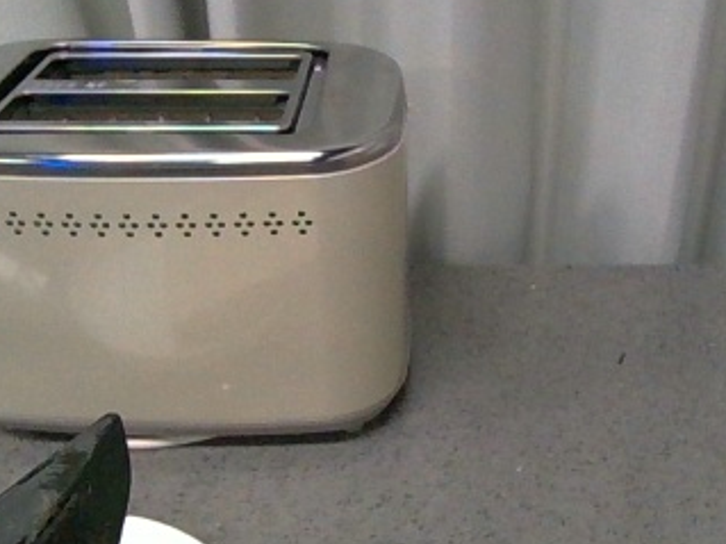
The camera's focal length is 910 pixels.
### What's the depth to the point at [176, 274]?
roughly 44.0 centimeters

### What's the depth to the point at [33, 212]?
roughly 42.5 centimeters

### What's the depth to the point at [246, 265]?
roughly 43.6 centimeters

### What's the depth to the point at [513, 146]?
roughly 63.9 centimeters

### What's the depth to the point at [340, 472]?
roughly 49.3 centimeters

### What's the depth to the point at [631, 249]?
roughly 66.2 centimeters

